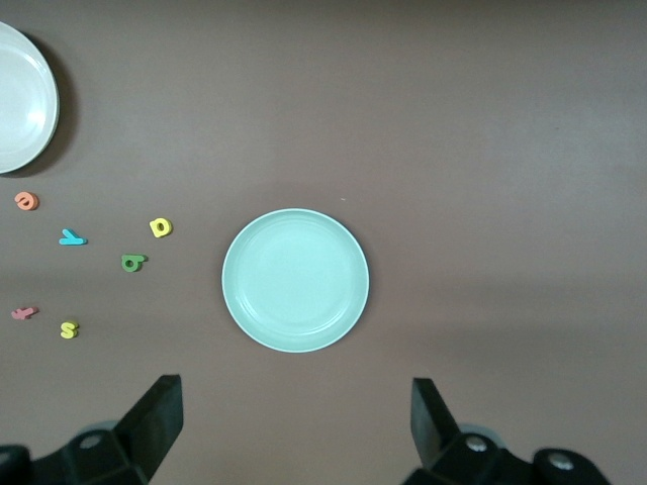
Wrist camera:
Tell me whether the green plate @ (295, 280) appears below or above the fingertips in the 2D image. above
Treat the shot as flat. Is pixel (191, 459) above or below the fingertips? below
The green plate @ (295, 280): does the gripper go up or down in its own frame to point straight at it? down
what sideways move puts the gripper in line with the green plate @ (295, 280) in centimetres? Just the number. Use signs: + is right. -3
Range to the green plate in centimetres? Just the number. 55
